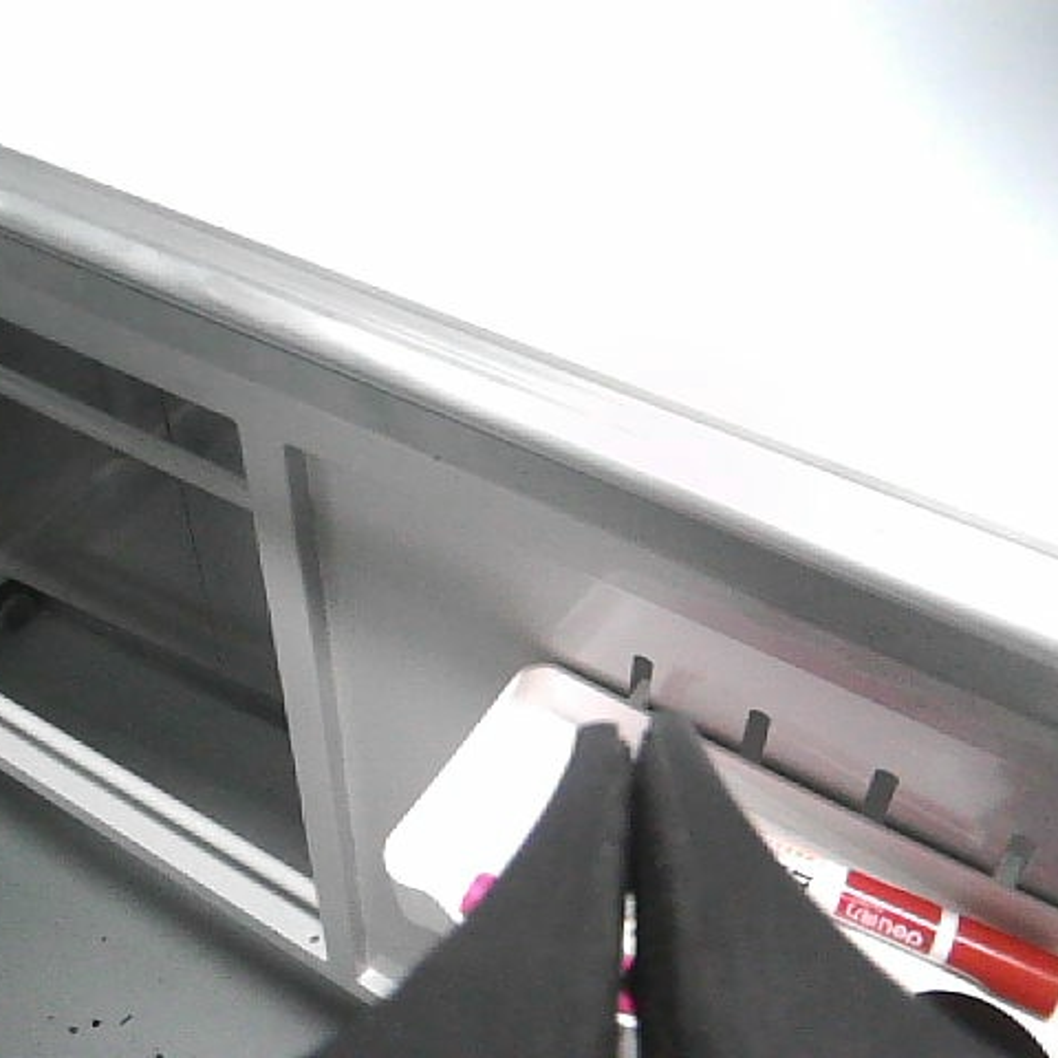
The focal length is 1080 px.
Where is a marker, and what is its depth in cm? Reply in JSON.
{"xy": [1012, 968], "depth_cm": 29.6}
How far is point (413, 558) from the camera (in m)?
0.356
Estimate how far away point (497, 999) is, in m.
0.066
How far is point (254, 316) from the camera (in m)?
0.262
